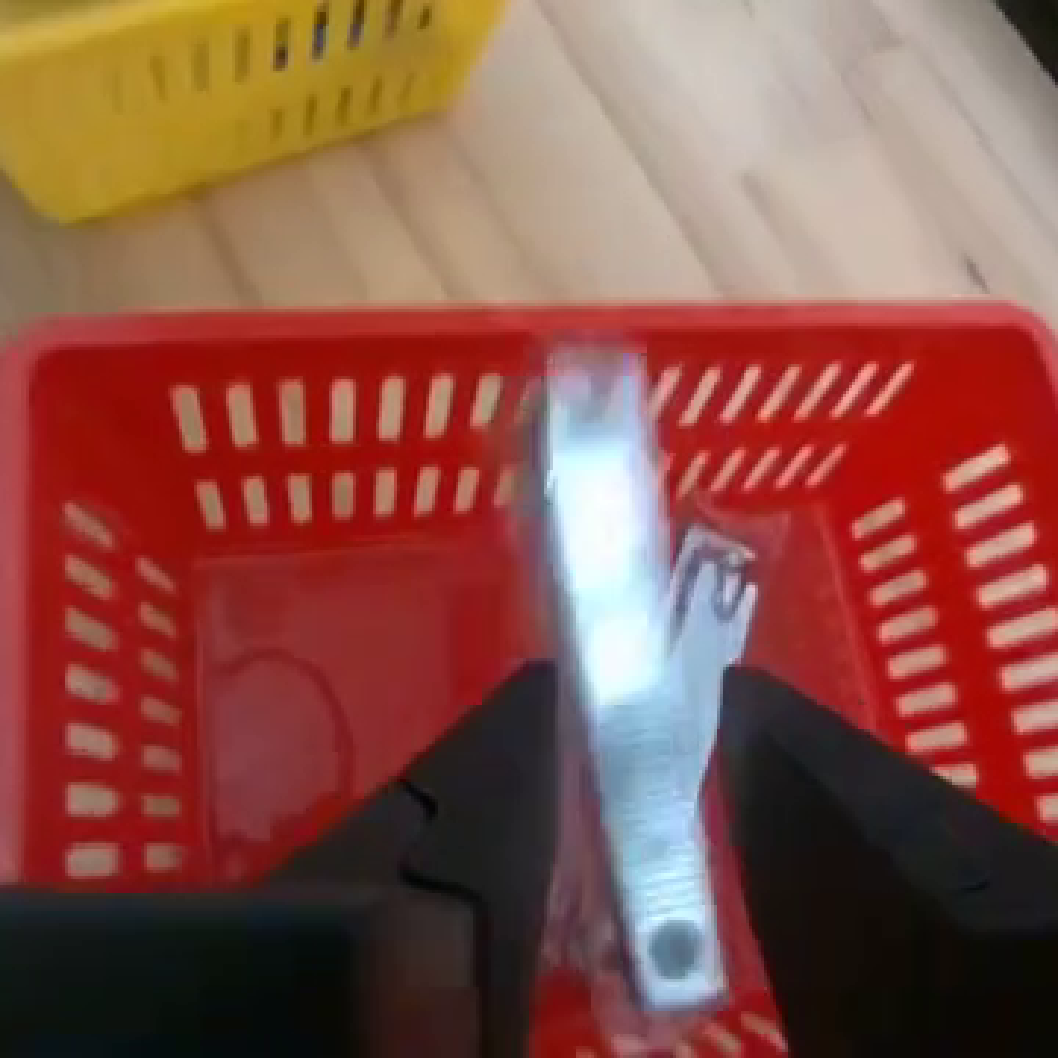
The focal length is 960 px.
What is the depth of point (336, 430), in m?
0.173
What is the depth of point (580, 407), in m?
0.129
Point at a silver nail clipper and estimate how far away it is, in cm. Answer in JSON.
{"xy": [618, 527], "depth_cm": 12.2}
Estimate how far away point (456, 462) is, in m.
0.154
